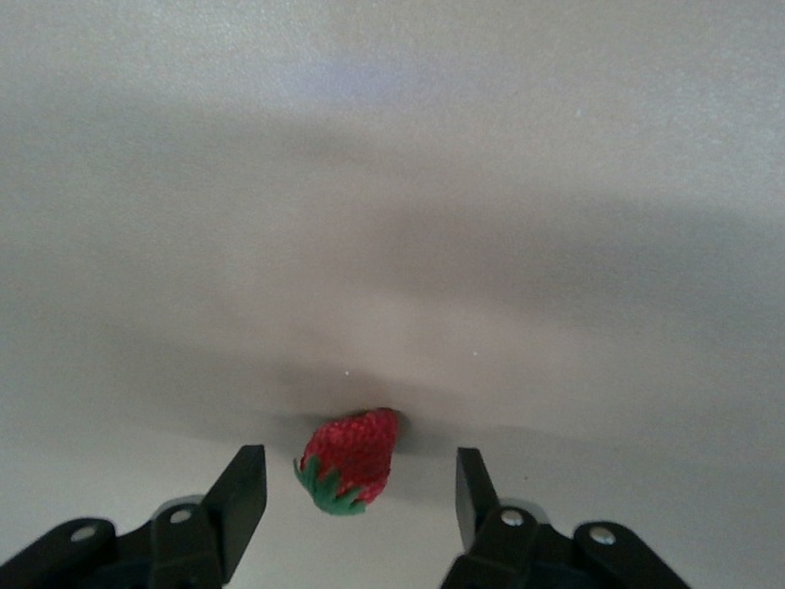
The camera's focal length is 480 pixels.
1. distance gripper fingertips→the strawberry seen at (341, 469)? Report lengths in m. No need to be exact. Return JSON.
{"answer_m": 0.01}
